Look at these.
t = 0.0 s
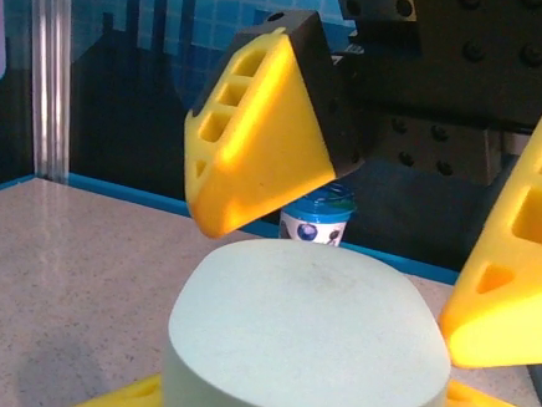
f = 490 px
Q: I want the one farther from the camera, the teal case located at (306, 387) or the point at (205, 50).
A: The point at (205, 50)
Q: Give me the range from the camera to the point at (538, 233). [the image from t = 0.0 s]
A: 9.0 cm
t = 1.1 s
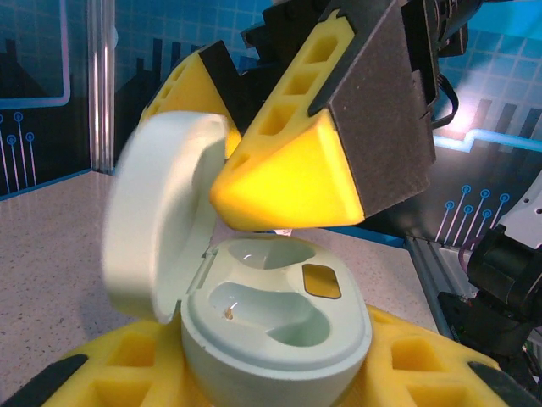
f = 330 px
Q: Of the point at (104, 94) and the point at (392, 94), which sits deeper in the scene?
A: The point at (104, 94)
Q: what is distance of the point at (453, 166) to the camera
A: 64.2 cm
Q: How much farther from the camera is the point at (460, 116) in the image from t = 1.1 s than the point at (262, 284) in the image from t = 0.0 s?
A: 54.0 cm
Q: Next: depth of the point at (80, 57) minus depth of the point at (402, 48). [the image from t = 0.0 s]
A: 60.7 cm
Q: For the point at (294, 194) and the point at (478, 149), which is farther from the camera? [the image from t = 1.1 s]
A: The point at (478, 149)
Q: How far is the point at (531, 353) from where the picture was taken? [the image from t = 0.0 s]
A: 8.6 cm
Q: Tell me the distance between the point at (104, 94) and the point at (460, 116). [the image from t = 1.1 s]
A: 74.2 cm
